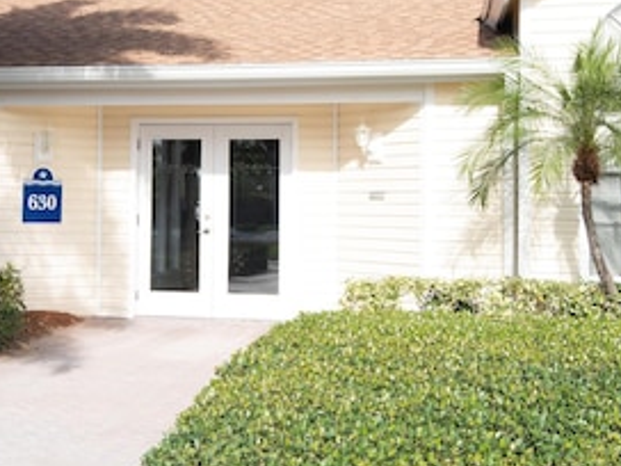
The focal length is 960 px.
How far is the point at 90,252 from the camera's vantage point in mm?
11727

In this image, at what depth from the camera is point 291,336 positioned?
7.05m

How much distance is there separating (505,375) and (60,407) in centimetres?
345

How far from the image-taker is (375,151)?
1115cm

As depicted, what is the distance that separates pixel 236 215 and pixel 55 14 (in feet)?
12.6

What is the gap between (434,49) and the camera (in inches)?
407

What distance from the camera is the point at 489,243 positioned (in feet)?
33.4

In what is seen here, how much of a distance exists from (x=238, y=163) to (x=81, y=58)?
2276mm

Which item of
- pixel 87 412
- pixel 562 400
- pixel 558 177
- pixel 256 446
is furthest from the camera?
pixel 558 177

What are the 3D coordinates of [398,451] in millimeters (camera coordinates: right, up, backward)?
(402, -1018, -4674)

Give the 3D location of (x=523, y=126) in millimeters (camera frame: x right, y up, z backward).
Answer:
(1963, 996, -9098)

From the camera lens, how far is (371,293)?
1007cm

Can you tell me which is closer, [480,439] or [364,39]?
[480,439]

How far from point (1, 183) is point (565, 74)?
6.36 meters

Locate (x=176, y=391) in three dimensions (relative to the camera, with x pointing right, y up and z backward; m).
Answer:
(-1.10, -1.30, -7.93)

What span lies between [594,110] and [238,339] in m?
4.27

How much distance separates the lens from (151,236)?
1184 cm

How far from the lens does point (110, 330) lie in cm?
1071

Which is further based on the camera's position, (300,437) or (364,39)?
(364,39)

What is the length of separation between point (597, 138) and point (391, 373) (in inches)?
163

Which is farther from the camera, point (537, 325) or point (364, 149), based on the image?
point (364, 149)

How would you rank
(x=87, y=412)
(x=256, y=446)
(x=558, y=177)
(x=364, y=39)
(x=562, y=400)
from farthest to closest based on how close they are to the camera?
(x=364, y=39) → (x=558, y=177) → (x=87, y=412) → (x=562, y=400) → (x=256, y=446)

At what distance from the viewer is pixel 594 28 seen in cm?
965
